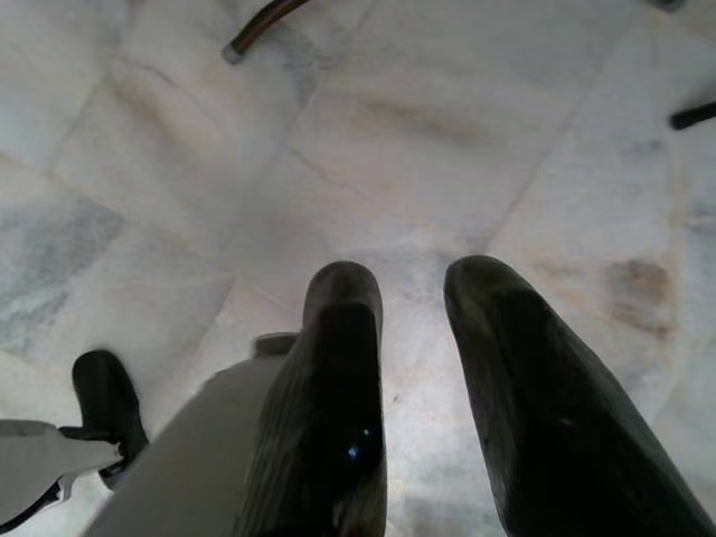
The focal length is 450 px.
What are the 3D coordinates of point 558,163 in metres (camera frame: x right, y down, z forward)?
(0.283, -0.145, 0.641)

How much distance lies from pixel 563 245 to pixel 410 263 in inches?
8.65

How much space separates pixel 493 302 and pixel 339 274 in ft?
0.111

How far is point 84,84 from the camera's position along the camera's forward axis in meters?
0.647

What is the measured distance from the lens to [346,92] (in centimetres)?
64.4

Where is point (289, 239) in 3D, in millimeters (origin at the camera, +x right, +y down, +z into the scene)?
(-101, -36, 634)

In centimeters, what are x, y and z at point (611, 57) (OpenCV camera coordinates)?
(36.2, -30.1, 64.8)

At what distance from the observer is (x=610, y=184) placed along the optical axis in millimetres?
642

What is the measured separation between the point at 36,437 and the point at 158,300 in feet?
0.844

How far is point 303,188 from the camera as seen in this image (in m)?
0.640

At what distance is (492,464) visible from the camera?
0.072 metres

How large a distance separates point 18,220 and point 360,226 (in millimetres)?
491

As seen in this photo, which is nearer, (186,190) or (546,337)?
(546,337)

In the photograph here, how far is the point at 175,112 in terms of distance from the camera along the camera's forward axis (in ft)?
2.113

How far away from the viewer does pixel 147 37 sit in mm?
648

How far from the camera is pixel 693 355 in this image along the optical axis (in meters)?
0.640

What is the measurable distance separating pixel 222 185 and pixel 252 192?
45 millimetres

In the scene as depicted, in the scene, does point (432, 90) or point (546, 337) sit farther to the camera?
point (432, 90)

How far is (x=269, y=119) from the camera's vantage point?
0.643m

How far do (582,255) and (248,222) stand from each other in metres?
0.476

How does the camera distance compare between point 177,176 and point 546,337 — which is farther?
point 177,176
